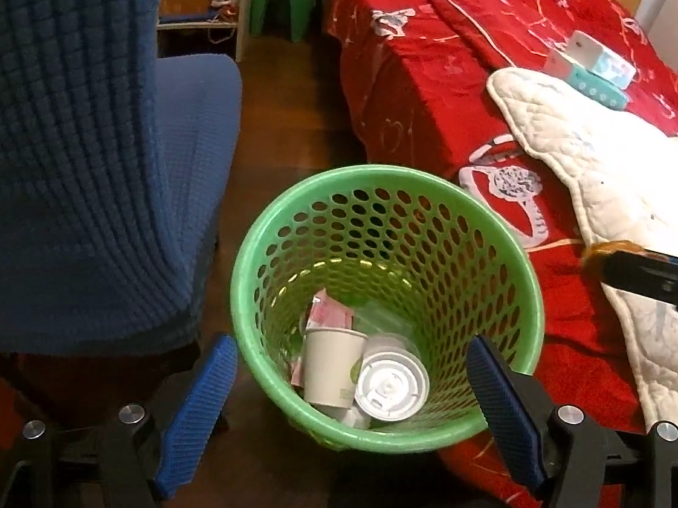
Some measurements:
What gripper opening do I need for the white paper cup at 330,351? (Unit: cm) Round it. 6 centimeters
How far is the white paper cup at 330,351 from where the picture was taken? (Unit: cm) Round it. 39 centimeters
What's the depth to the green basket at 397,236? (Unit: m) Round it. 0.44 meters
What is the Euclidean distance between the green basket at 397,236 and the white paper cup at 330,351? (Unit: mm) 154 millimeters
